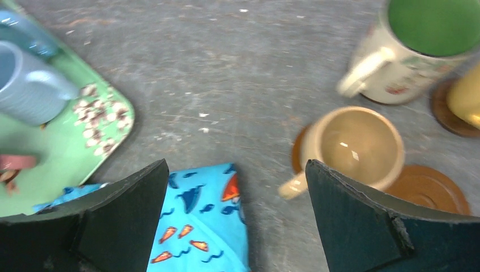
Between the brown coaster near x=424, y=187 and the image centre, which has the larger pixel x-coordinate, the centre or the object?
the object
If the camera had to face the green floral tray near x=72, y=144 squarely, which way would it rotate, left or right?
left
